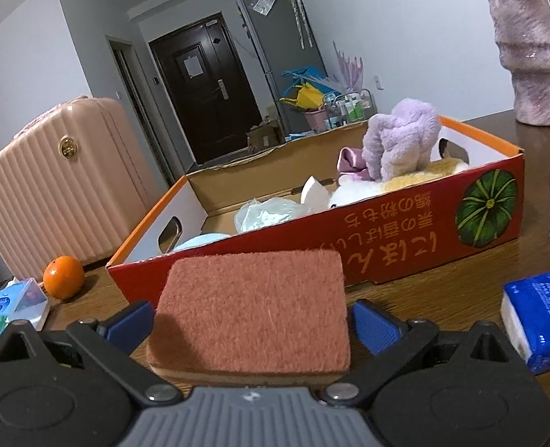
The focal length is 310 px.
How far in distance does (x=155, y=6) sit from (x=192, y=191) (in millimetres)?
4461

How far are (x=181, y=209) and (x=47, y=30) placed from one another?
2.88 metres

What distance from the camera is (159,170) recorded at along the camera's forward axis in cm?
322.1

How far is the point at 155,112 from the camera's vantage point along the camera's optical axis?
3.47 meters

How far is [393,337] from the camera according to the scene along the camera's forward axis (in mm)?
99

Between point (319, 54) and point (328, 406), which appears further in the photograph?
point (319, 54)

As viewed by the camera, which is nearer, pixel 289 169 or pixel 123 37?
pixel 289 169

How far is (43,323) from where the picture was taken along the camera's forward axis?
0.981ft

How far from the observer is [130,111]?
9.374 ft

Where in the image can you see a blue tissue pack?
(546, 318)

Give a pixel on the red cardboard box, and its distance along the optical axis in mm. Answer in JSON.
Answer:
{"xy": [400, 234], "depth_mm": 190}

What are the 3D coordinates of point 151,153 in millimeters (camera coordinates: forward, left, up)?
(3153, 1344, 776)

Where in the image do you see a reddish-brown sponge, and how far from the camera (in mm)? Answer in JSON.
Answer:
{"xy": [251, 313], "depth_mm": 141}

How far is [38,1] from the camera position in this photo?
161.4 centimetres

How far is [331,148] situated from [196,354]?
0.32 meters

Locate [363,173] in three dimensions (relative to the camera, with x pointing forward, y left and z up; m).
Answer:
(0.291, -0.087, 0.049)

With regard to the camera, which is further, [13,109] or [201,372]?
[13,109]

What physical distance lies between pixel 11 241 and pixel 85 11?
10.286 ft

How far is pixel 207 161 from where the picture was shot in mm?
4662

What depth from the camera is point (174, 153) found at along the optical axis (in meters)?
3.65
